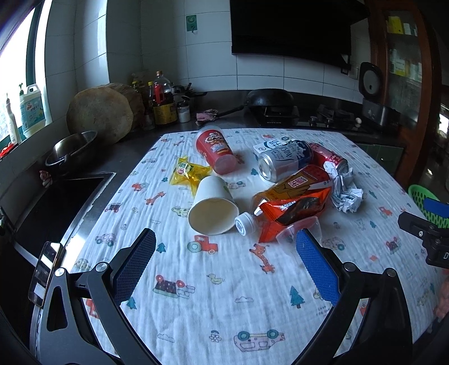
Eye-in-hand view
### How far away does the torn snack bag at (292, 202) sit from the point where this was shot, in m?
The torn snack bag at (292, 202) sits about 0.188 m away.

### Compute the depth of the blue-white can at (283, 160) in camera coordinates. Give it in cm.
Its depth is about 31.4 cm.

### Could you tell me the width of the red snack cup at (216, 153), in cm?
Somewhere near 6.3 cm.

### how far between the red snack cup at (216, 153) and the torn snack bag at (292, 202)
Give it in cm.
22.6 cm

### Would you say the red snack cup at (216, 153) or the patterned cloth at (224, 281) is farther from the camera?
The red snack cup, it's more distant.

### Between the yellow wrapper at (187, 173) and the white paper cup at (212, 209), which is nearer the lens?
The white paper cup is closer to the camera.

